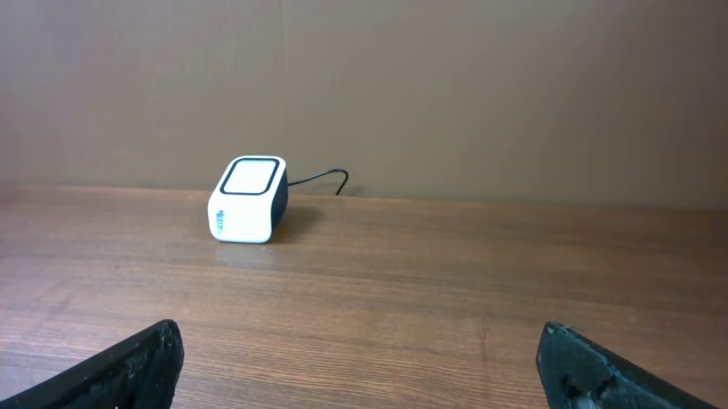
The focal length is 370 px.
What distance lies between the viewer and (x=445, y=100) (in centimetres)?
57.8

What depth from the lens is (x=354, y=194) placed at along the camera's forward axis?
0.67 meters

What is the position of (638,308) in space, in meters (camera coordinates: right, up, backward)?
(0.287, -0.109, -0.378)

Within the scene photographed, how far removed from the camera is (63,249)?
0.51 meters

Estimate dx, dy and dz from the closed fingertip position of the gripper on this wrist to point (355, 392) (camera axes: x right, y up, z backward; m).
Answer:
(-0.004, -0.117, -0.199)

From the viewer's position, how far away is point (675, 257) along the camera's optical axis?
46.1cm

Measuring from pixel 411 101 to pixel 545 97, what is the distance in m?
0.20

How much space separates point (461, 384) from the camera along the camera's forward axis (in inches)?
11.78

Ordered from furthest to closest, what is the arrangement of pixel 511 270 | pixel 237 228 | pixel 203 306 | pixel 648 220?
pixel 648 220, pixel 237 228, pixel 511 270, pixel 203 306

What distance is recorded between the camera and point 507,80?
1.816ft

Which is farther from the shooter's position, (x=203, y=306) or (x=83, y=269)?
(x=83, y=269)

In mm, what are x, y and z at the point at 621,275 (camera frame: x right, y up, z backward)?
(306, -85, -428)

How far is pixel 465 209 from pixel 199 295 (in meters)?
0.41

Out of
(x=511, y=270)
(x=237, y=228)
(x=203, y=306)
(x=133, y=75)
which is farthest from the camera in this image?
(x=133, y=75)

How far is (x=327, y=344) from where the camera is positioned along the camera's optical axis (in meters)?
0.34

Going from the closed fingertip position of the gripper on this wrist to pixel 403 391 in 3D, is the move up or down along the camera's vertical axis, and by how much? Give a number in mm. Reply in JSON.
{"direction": "down", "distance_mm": 116}

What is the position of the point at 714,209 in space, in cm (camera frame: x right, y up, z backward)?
(56.3, -1.0, -58.1)

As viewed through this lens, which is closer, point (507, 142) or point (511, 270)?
point (511, 270)

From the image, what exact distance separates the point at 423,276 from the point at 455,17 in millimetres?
372

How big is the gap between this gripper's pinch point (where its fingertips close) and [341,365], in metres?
0.25

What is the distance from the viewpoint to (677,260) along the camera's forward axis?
0.45 m

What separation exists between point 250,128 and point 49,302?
37.1cm

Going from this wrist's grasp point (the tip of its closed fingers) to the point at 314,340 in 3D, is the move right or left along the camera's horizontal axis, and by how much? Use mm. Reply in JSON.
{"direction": "left", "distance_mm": 43}

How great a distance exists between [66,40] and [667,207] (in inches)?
40.66

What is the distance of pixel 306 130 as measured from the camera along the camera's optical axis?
2.064 ft

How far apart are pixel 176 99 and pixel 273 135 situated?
18.0cm

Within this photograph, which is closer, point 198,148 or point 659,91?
point 659,91
